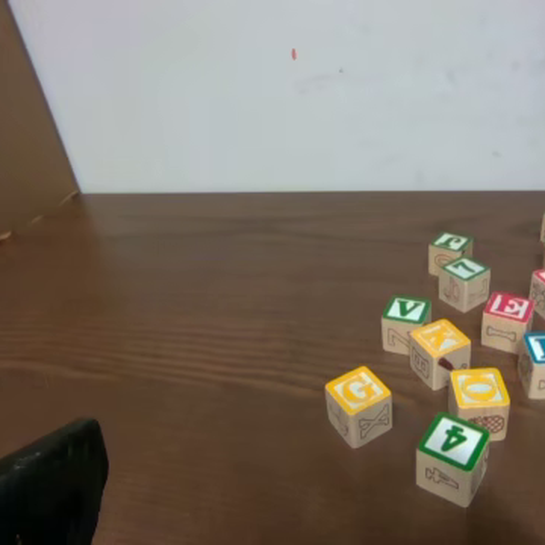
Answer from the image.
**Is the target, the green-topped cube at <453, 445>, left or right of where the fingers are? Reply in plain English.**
Aligning the TCP with the green-topped cube at <453, 445> requires a shift to the right.

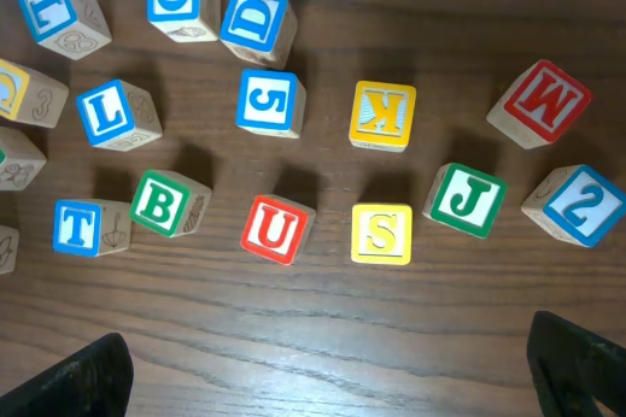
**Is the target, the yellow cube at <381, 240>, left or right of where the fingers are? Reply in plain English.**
Aligning the TCP with the yellow cube at <381, 240> requires a shift to the right.

